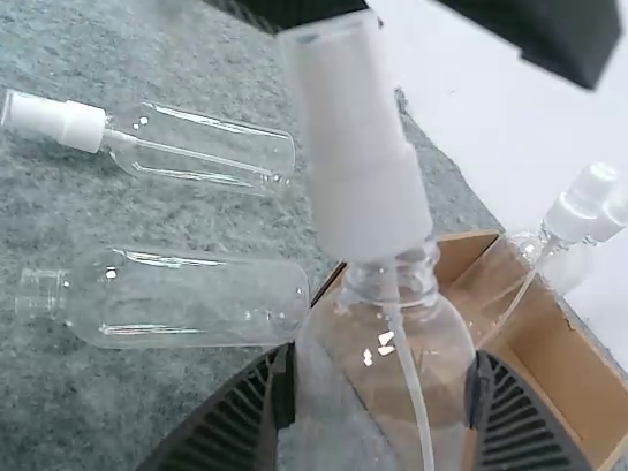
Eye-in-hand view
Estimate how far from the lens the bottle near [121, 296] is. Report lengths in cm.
The camera is 23 cm from the bottle near [121, 296].

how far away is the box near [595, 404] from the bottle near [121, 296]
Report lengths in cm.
Approximately 29 cm.

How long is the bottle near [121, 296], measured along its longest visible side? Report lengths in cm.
It's about 14 cm long.

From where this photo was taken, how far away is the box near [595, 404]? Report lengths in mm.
I'd say 347 mm.

